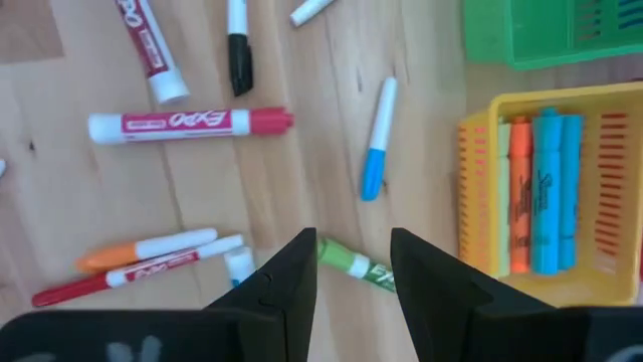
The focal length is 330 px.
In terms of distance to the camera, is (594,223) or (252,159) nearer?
(252,159)

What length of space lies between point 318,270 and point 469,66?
0.189 metres

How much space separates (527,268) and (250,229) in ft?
0.701

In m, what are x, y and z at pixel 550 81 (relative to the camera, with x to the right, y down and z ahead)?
(0.179, -0.079, 0.254)

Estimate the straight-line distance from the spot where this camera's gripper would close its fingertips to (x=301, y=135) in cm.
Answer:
13.2

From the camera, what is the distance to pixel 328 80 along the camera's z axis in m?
0.225

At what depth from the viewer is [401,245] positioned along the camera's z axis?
0.091 meters

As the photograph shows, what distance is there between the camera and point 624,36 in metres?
0.216

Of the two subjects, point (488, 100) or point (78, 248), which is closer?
point (78, 248)

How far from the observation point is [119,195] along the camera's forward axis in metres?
0.214

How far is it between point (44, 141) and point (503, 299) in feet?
0.839

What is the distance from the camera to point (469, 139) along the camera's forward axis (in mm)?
223

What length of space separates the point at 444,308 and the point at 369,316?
0.678 feet

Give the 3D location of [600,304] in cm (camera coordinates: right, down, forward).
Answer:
(19.4, 8.5, 22.6)

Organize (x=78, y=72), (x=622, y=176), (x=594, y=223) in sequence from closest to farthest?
(x=78, y=72), (x=622, y=176), (x=594, y=223)

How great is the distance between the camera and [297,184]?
0.233 metres

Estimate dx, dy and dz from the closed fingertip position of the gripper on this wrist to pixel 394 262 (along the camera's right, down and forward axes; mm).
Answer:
(12, 6, -9)

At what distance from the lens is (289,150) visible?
228 millimetres

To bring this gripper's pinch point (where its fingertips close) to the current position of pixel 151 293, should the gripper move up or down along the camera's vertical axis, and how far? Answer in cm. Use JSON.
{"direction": "down", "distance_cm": 5.9}

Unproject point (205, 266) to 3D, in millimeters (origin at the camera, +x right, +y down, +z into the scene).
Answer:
(-83, 59, 230)

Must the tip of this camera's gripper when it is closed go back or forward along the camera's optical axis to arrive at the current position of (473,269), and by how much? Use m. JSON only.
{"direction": "back", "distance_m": 0.035}

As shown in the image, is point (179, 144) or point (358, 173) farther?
point (358, 173)

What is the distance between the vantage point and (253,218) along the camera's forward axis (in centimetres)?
23.1

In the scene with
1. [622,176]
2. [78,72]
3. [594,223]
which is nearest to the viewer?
[78,72]

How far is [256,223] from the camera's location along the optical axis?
232mm

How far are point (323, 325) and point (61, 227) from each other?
194 mm

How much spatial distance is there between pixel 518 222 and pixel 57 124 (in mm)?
325
